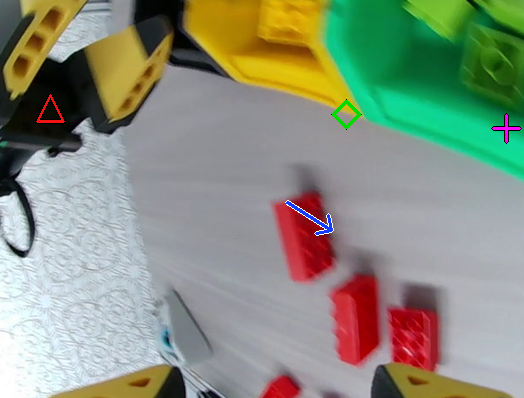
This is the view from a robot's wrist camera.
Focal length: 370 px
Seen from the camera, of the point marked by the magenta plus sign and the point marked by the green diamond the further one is the point marked by the green diamond.
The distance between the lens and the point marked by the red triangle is 17.9 cm.
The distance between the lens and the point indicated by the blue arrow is 27.8 cm.
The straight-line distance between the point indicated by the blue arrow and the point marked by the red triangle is 21.7 cm.
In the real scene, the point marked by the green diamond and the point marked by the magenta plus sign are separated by 12.9 cm, point to point.
